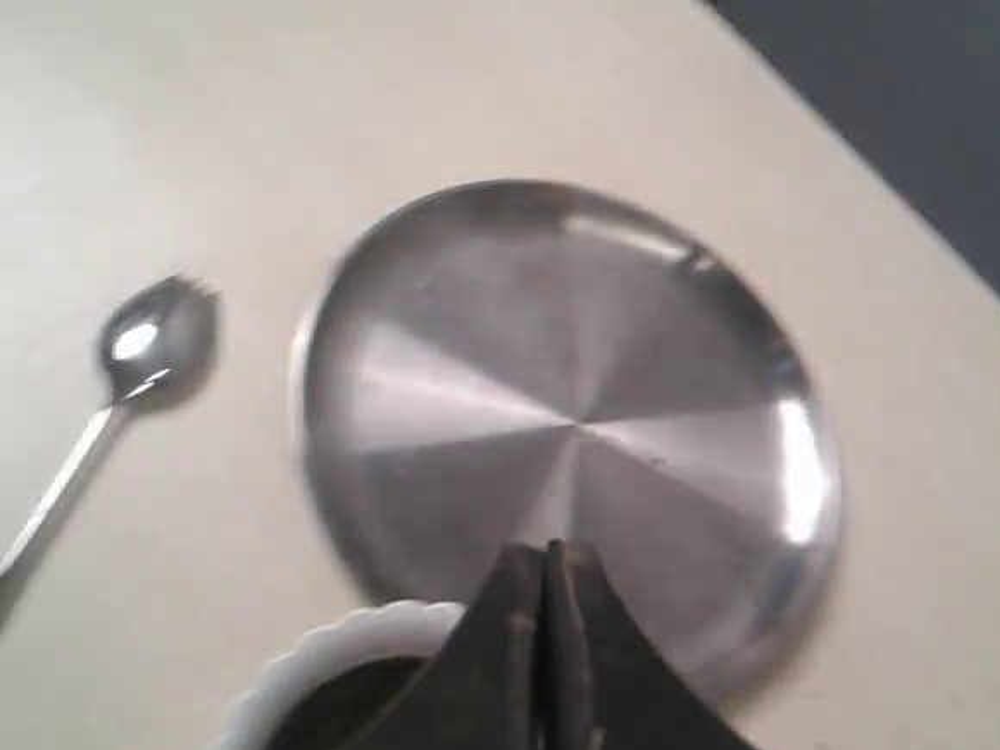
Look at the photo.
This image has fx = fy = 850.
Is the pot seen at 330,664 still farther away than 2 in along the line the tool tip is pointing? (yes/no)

yes

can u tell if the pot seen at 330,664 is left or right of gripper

left

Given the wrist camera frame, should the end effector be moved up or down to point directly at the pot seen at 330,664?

down

